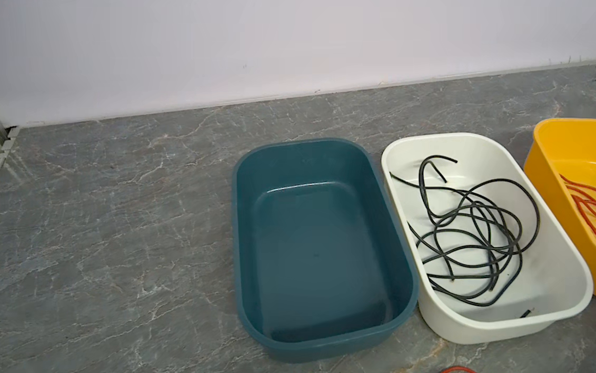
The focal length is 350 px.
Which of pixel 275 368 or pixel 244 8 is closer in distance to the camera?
pixel 275 368

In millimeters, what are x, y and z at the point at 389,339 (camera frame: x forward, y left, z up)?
(339, -93, -144)

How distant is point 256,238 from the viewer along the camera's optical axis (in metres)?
0.42

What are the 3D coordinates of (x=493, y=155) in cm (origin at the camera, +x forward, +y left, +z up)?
(43.4, -25.1, 3.7)

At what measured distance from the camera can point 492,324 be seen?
276mm

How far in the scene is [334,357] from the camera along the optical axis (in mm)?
331

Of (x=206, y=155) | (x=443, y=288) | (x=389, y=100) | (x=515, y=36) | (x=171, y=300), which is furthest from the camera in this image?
(x=515, y=36)

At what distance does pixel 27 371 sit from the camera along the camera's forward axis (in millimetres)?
346

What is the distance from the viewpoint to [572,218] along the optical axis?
1.167 ft

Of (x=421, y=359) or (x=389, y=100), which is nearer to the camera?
(x=421, y=359)

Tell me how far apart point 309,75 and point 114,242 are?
408 mm

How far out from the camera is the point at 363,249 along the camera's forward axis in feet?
1.34

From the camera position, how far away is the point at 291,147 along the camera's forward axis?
449mm

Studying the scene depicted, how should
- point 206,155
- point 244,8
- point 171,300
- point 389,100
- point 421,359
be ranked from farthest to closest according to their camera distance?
point 389,100, point 244,8, point 206,155, point 171,300, point 421,359

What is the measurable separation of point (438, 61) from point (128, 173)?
57.3 centimetres

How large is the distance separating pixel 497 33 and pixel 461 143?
13.88 inches

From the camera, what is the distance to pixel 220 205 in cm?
47.4

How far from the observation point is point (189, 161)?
0.54 metres

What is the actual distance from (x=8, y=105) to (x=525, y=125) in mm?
824

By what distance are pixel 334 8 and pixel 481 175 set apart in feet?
1.13

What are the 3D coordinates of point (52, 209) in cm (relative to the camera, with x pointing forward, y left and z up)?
(48.4, 30.5, -3.0)

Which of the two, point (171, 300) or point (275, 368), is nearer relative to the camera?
point (275, 368)

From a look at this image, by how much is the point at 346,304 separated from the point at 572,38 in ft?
2.41
